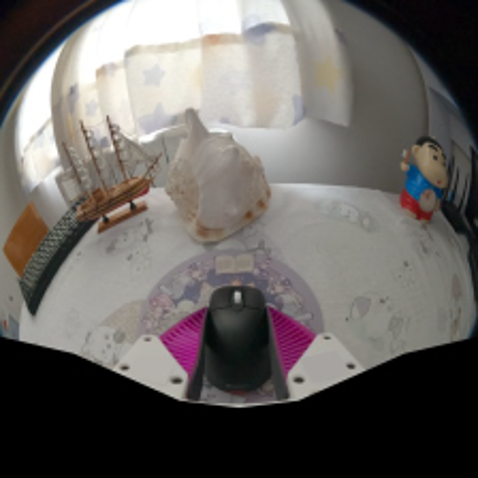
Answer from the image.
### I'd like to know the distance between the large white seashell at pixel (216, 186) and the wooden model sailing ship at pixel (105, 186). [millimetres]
237 mm

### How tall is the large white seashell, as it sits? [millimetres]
153 mm

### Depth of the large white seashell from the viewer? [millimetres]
248 mm

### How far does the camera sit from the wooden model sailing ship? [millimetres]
286 mm

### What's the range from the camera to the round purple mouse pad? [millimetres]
232 mm

